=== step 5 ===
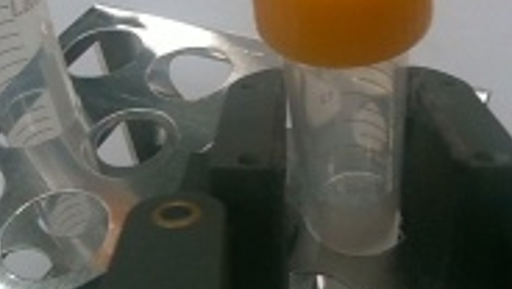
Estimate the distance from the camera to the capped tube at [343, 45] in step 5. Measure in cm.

6.0 centimetres.

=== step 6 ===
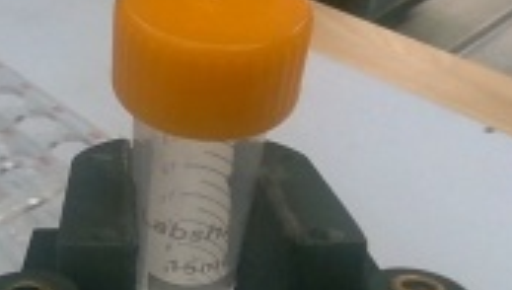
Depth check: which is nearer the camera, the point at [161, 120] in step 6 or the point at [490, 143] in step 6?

The point at [161, 120] in step 6.

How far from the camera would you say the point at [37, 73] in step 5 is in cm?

11.6 centimetres.

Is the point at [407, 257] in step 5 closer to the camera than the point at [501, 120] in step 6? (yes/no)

Yes.

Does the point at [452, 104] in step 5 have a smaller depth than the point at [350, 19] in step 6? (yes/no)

Yes.

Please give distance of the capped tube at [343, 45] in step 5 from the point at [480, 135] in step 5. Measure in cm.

2.8 centimetres.

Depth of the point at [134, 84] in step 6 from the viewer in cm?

6.2 centimetres.

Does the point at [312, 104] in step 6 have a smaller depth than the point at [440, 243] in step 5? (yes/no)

No.

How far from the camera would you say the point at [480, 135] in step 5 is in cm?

7.7 centimetres.

